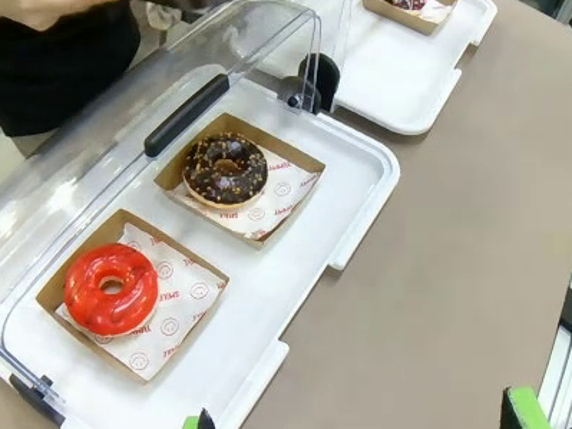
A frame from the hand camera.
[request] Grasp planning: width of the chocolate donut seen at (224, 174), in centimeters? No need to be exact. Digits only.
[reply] 9
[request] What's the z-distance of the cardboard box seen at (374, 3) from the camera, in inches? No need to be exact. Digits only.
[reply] 30
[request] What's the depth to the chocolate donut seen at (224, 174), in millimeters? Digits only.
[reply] 545
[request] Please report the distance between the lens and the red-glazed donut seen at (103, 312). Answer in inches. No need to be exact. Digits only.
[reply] 17
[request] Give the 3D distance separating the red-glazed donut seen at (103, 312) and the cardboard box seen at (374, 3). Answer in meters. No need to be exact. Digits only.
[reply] 0.64
